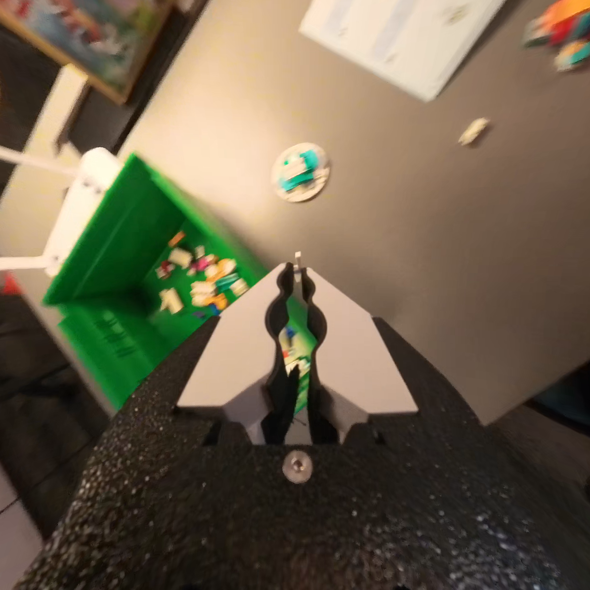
Operator: Looking at this photo, is the surface at [573, 498] farther from the camera than the surface at [335, 194]? Return a boolean.
Robot: True
Operator: Looking at this photo, is the green bin at [105, 242] farther from the camera than the surface at [49, 388]? Return a boolean.
Robot: False
Operator: Looking at this photo, is the surface at [31, 255] farther from the camera than the booklet at [399, 41]? Return a boolean.
Robot: True
Operator: Looking at this photo, is the surface at [12, 133] farther from the camera than the surface at [217, 409]? Return a boolean.
Robot: True
Operator: Estimate the camera's range to the surface at [318, 195]. (Unit: m)
Robot: The depth is 0.289 m.
Operator: In three-dimensional space, how far apart are the surface at [217, 409] and the green bin at [105, 242]? (Unit: m)
Robot: About 0.311 m.
